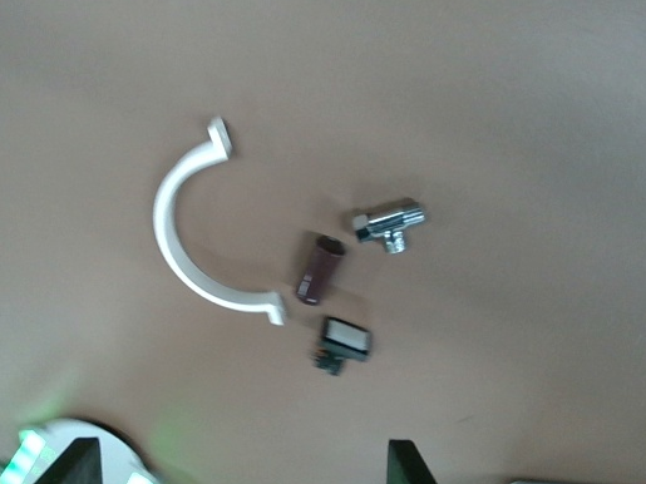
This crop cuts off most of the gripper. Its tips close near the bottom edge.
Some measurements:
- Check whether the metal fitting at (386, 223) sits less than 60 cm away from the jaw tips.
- Yep
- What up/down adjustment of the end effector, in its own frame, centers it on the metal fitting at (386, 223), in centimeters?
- 9.0 cm up
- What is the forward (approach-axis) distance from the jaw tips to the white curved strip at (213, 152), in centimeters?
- ~25.6 cm
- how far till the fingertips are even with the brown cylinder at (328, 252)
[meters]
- ~0.274 m
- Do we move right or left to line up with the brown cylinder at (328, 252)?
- Right
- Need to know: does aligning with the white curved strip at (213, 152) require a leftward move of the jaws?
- Yep
